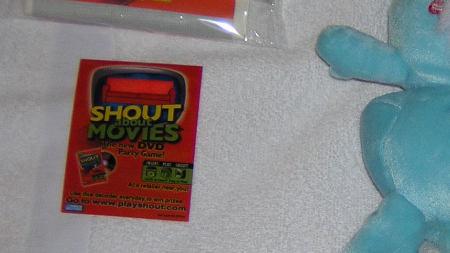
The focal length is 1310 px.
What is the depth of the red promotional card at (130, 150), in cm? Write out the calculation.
Opposite edges: (138, 62), (124, 217)
Physical size ≈ 11.1 cm
Apparent size = √((138 - 124)² + (217 - 62)²) = 156 px
Distance from the camera = focal length · physical size / apparent size = 1310 · 11.1 / 156 = 93.2 cm
